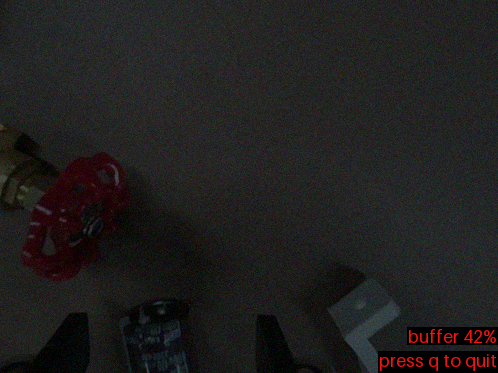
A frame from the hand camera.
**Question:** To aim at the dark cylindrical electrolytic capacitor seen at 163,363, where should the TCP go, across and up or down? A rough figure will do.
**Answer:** Left by 3 mm; down by 4 mm.

